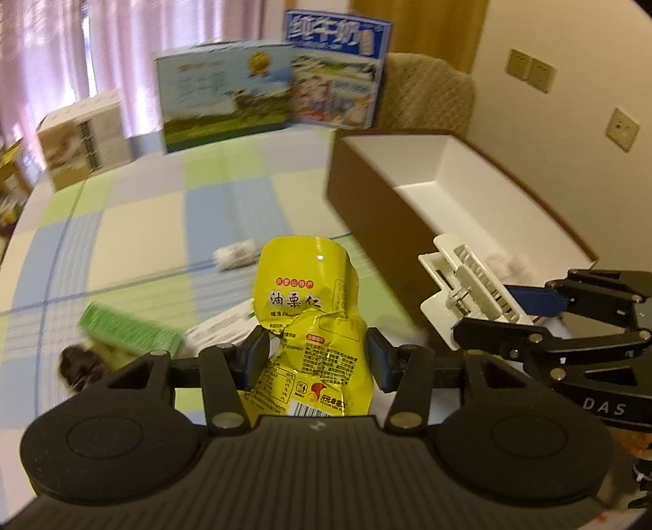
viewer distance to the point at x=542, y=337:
4.5 in
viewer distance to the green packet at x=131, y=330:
8.9 in
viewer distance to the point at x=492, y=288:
6.6 in
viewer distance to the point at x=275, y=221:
16.9 in
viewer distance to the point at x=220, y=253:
13.7 in
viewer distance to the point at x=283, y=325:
5.5 in
